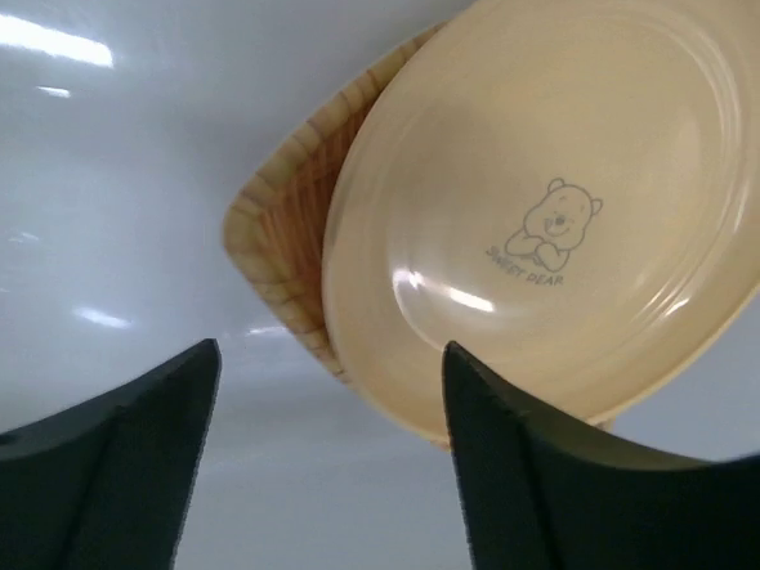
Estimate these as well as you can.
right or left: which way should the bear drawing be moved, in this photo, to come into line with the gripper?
left
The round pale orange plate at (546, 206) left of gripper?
no
